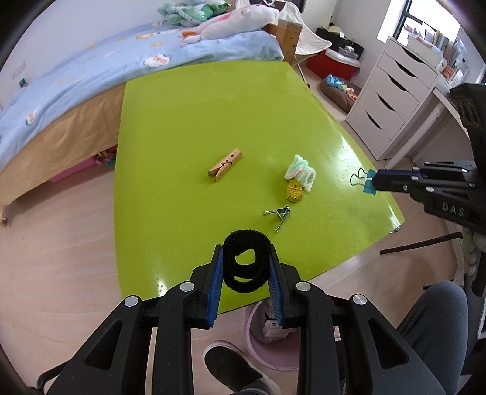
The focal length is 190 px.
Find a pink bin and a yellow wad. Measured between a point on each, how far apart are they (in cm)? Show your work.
Pink bin: pixel (267, 343), depth: about 43.3 cm
Yellow wad: pixel (294, 190), depth: about 23.7 cm
Gap across the image: about 42.0 cm
Depth gap = 43.3 - 23.7 = 19.6 cm
Distance = sqrt(gap across the image^2 + depth gap^2) = sqrt(42.0^2 + 19.6^2) = 46.3 cm
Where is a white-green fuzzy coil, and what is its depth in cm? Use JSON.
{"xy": [301, 172], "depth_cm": 23.6}
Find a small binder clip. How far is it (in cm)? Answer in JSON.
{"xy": [281, 213], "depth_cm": 23.4}
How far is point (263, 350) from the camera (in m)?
0.366
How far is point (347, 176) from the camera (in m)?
0.281
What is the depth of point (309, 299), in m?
0.069
